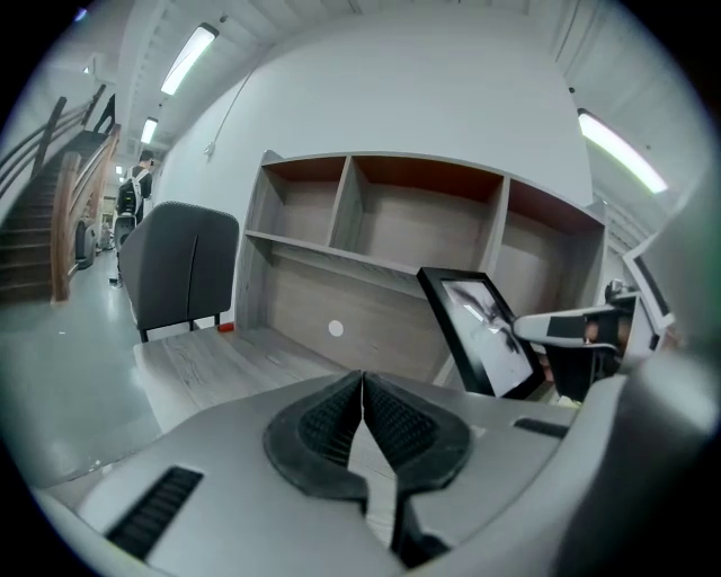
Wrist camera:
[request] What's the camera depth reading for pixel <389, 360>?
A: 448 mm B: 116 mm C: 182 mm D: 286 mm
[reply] A
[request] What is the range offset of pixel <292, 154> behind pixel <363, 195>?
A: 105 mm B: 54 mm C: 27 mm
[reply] A
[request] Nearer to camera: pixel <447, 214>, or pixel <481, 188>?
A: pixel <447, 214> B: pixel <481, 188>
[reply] B
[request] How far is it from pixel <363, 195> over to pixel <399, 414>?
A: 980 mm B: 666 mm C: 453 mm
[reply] C
